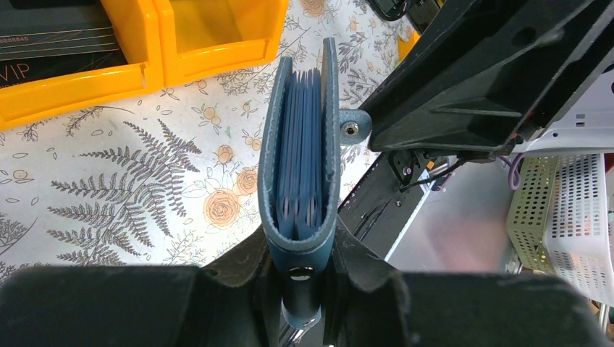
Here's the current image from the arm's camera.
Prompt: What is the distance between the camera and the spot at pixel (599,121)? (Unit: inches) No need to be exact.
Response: Roughly 15 inches from the viewpoint.

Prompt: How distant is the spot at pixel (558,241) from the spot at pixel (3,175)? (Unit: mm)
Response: Estimated: 874 millimetres.

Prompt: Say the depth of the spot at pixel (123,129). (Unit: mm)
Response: It's 268 millimetres away.

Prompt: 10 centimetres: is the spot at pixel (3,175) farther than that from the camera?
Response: Yes.

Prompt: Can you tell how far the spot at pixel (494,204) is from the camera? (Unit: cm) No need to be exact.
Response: It's about 73 centimetres away.

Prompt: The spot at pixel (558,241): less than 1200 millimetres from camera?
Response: Yes.

